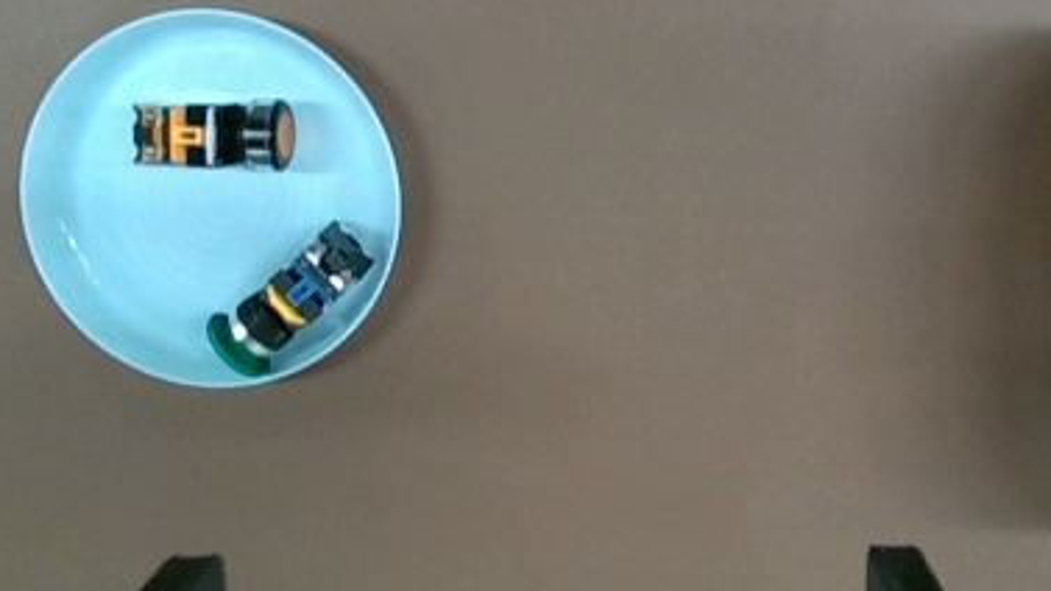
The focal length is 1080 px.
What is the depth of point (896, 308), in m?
0.542
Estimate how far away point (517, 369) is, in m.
0.549
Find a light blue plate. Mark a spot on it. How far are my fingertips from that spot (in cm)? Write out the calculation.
Where the fingertips would meet: pixel (554, 571), depth ~ 16.4 cm
Light blue plate: pixel (146, 249), depth ~ 54.2 cm
Ahead = object depth - fingertip depth = 54.2 - 16.4 = 37.8 cm
Right of the fingertips ~ -22.9 cm
Down from the fingertips ~ -1.9 cm
Distance = sqrt(ahead**2 + right**2 + down**2) = sqrt(37.8**2 + (-22.9)**2 + (-1.9)**2) = 44.2 cm
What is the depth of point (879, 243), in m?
0.538
